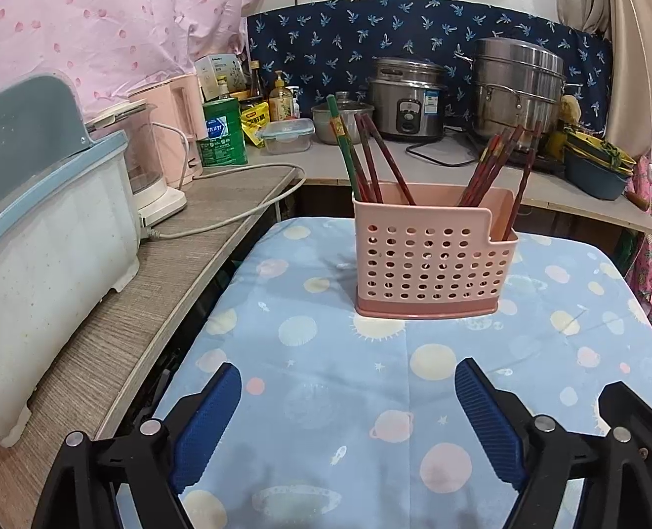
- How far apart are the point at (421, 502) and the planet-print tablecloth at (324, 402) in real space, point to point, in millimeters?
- 134 millimetres
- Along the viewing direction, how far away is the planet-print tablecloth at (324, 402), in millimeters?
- 273 millimetres
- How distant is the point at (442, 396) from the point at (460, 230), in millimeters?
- 166 millimetres
